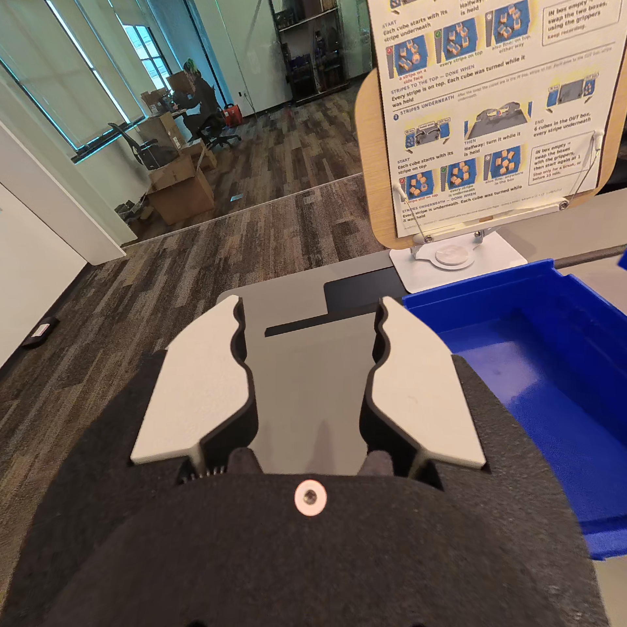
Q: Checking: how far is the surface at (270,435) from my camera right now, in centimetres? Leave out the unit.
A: 40.6
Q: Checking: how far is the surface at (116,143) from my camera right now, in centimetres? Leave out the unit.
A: 366.7
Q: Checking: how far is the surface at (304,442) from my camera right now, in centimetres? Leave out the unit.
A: 38.7
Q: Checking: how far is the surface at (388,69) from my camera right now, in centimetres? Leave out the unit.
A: 32.5
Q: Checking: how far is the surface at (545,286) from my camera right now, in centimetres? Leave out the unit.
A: 38.1
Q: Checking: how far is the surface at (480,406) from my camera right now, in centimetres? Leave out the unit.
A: 7.2
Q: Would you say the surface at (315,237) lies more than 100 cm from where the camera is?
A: Yes.
